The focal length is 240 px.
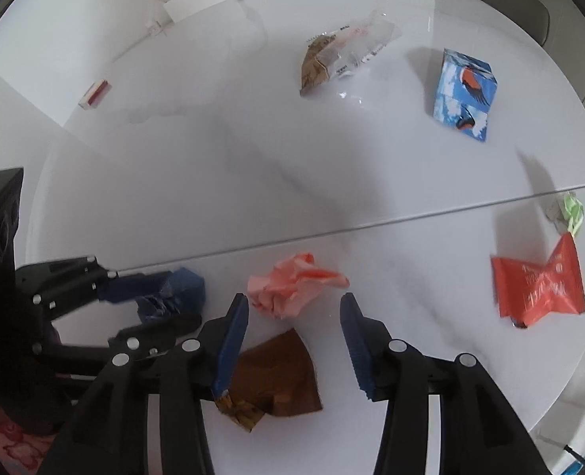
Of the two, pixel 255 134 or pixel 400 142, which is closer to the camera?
pixel 400 142

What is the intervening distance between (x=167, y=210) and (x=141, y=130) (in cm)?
15.4

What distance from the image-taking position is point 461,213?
0.132m

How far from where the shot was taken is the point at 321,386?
0.408 feet

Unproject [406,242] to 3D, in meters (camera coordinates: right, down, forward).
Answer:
(0.069, 0.003, 0.137)

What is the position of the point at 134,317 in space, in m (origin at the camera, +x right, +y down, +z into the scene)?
(-0.137, 0.069, 0.171)

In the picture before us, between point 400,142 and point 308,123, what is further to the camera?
point 308,123

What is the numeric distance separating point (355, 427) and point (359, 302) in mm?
81

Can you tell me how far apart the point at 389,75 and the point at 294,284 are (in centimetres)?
20.4

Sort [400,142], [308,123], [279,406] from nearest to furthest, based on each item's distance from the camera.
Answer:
[279,406]
[400,142]
[308,123]

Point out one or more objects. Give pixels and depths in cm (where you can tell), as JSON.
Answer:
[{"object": "bench", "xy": [255, 168], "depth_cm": 18.0}, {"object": "clear wrapper", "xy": [350, 53]}, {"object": "brown snack bag", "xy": [278, 382], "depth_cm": 11.5}, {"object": "blue carton", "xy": [465, 93], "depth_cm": 13.4}]

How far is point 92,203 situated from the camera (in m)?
0.238

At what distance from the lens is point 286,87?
0.202 metres

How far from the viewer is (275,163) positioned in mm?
177

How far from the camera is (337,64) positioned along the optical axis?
0.539 ft

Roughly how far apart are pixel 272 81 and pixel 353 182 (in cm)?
14.6

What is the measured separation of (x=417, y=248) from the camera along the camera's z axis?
0.134 metres

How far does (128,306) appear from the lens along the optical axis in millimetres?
176
